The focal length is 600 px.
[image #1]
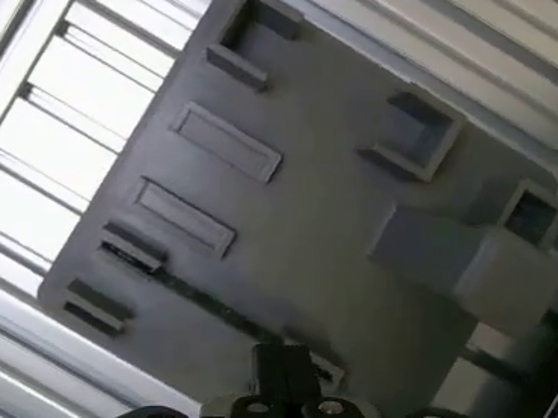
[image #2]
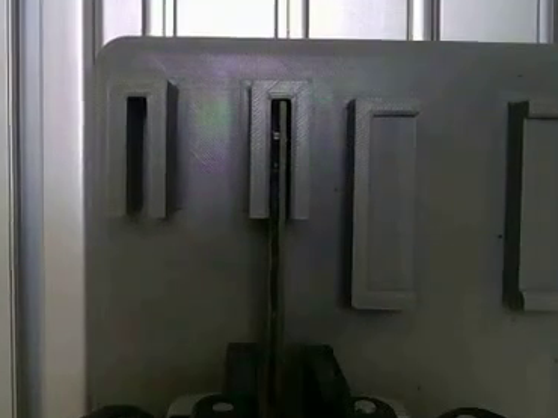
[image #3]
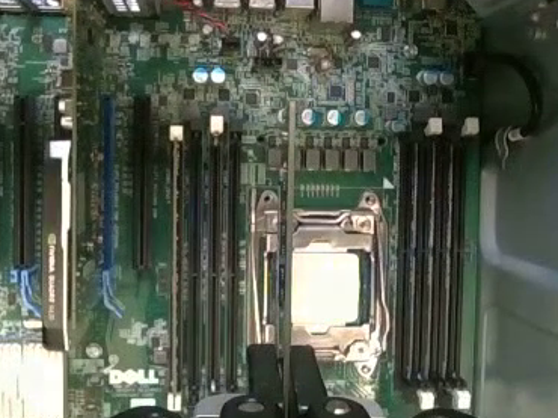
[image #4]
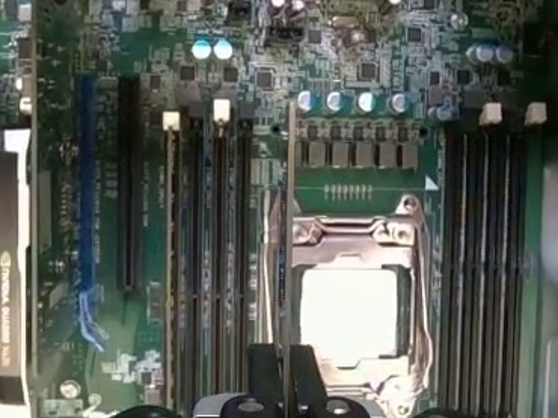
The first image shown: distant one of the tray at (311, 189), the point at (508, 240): The tray at (311, 189).
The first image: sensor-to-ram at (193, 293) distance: 32 cm.
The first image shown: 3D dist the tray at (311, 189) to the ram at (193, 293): 8 cm.
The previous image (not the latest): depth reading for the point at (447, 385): 33 cm.
